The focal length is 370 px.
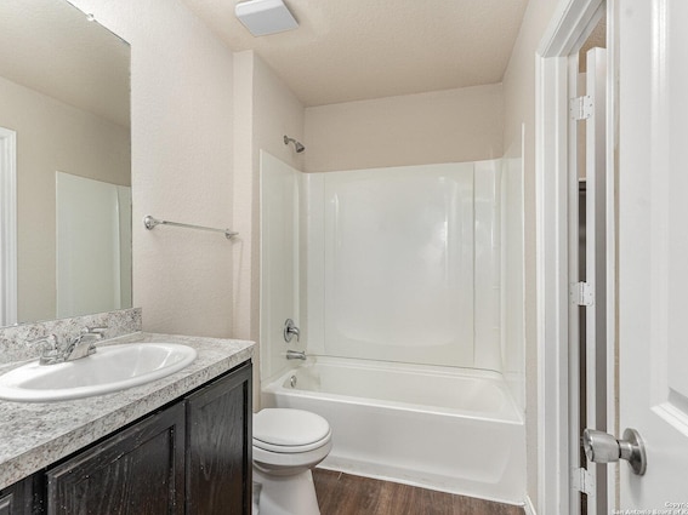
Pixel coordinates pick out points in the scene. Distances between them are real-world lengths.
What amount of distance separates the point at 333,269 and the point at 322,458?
4.83ft

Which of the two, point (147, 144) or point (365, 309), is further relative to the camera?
point (365, 309)

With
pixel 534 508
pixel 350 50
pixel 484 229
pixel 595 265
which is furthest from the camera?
pixel 484 229

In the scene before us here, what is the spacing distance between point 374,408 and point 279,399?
57 cm

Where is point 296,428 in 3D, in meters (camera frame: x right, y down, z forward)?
(-0.23, 0.81, 1.75)

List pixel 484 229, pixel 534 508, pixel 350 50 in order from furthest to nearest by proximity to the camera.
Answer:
pixel 484 229
pixel 350 50
pixel 534 508

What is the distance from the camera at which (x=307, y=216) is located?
2939 mm

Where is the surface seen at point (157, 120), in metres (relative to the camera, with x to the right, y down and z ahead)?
(-0.82, -0.60, 1.60)

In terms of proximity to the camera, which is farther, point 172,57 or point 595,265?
point 172,57

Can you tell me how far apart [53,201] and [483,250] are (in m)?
2.39

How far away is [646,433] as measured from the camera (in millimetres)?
563

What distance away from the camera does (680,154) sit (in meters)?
0.49

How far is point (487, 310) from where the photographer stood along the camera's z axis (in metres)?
2.60

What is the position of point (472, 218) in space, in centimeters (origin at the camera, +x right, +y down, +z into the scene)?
(89, -27, 263)

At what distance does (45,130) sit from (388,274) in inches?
84.5

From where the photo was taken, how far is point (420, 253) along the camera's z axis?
2.73 m

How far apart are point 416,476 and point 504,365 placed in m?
0.90

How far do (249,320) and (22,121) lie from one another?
4.50 feet

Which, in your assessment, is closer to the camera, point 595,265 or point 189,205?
point 595,265

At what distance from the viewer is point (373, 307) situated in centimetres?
282

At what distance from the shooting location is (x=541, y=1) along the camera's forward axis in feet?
5.08

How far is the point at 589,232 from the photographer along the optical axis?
54.2 inches

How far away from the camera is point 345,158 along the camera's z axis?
2941 mm
